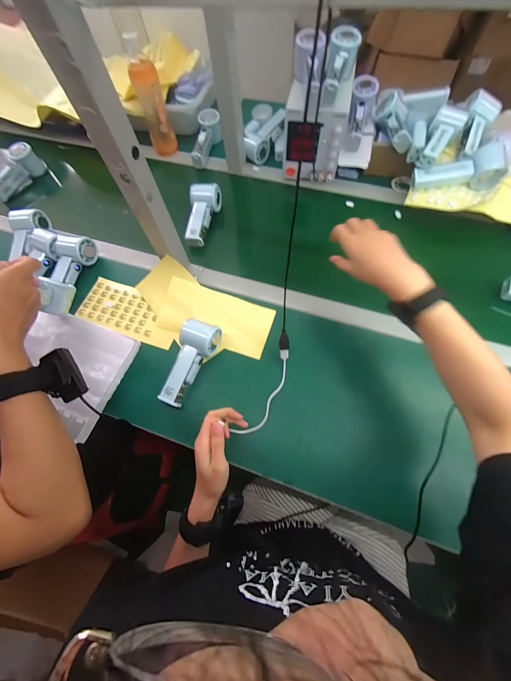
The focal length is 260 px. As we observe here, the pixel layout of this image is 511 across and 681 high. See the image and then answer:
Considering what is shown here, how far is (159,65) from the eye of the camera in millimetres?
713

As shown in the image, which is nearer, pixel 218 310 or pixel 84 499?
pixel 84 499

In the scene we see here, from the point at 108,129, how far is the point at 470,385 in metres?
0.52

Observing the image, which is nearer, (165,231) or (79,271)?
(165,231)

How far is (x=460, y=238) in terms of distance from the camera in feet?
2.06

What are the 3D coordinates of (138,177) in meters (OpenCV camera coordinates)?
(-0.163, -0.227, 0.367)

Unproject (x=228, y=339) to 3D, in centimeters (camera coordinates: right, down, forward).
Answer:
(-5.3, -0.1, 50.9)

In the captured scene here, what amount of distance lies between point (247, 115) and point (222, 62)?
0.699 feet

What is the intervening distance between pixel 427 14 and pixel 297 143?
81.24 inches

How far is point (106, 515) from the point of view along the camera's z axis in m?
0.76

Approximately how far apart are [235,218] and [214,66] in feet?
1.18

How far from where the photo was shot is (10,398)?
28.8 centimetres

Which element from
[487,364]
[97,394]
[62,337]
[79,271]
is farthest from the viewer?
[79,271]

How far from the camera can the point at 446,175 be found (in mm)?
539

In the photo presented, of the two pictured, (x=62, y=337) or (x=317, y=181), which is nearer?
(x=62, y=337)

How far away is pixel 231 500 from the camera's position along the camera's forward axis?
40.9 cm

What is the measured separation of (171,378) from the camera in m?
0.45

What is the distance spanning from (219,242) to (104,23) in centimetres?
70.6

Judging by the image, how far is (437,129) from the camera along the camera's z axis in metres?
0.55

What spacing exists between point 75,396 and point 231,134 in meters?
0.64

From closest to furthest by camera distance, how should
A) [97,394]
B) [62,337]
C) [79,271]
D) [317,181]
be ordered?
[97,394] < [62,337] < [79,271] < [317,181]

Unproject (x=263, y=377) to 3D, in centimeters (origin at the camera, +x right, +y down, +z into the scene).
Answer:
(1.4, 6.8, 48.3)

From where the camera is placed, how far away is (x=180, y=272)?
52.6 cm
